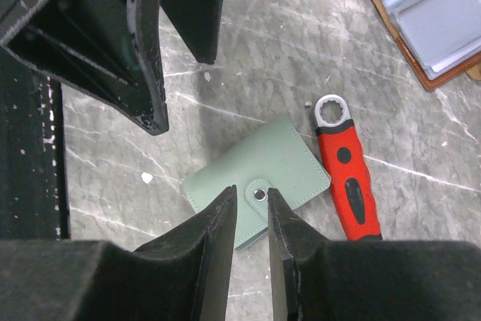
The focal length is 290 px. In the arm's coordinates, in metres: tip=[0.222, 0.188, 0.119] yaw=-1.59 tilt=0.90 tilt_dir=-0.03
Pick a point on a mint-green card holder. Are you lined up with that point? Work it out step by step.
Mint-green card holder: at (271, 160)
Going straight down, the gripper lands at: (253, 186)
Error right in the image: about 0.014 m
Error up in the image: about 0.020 m
Image right, in the arm's axes = (cos(yaw), sin(yaw)) = (cos(-1.59), sin(-1.59)) = (-0.019, -1.000)
Image up, in the arm's axes = (-sin(yaw), cos(yaw)) = (1.000, -0.019)
Move = error right * image right + error up * image up = 0.014 * (-0.019, -1.000) + 0.020 * (1.000, -0.019) = (0.020, -0.014) m
Goal = tip + move = (0.222, 0.188) + (0.020, -0.014) = (0.242, 0.174) m
Length of the move = sqrt(0.020^2 + (-0.014)^2) = 0.024 m
Lined up (within 0.02 m)? 0.024 >= 0.02, so no
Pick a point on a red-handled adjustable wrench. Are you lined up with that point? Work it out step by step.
Red-handled adjustable wrench: at (338, 138)
Going straight down, the gripper lands at: (253, 186)
Error right in the image: about 0.072 m
Error up in the image: about 0.039 m
Image right, in the arm's axes = (cos(yaw), sin(yaw)) = (cos(-1.59), sin(-1.59)) = (-0.019, -1.000)
Image up, in the arm's axes = (-sin(yaw), cos(yaw)) = (1.000, -0.019)
Move = error right * image right + error up * image up = 0.072 * (-0.019, -1.000) + 0.039 * (1.000, -0.019) = (0.038, -0.073) m
Goal = tip + move = (0.222, 0.188) + (0.038, -0.073) = (0.260, 0.115) m
Length of the move = sqrt(0.038^2 + (-0.073)^2) = 0.082 m
Lined up (within 0.02 m)? 0.082 >= 0.02, so no
